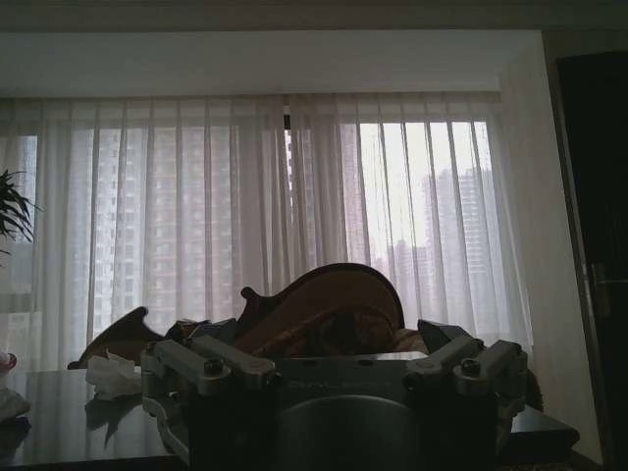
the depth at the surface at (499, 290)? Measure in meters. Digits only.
2.68
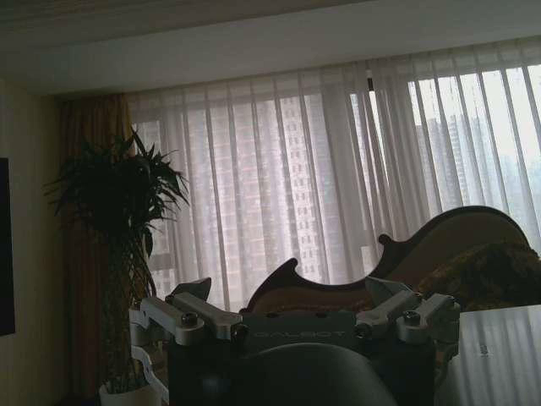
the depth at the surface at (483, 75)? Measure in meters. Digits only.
2.63
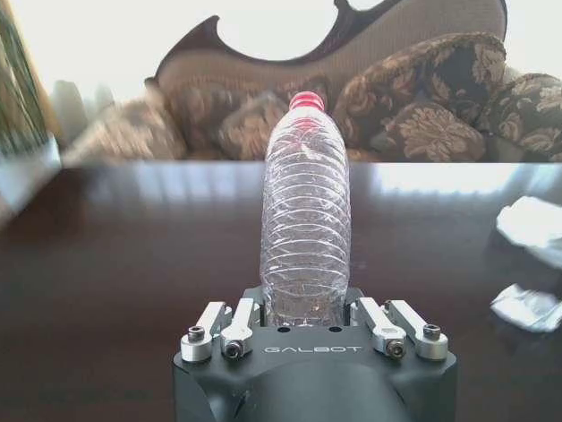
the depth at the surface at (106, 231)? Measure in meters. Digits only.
0.43
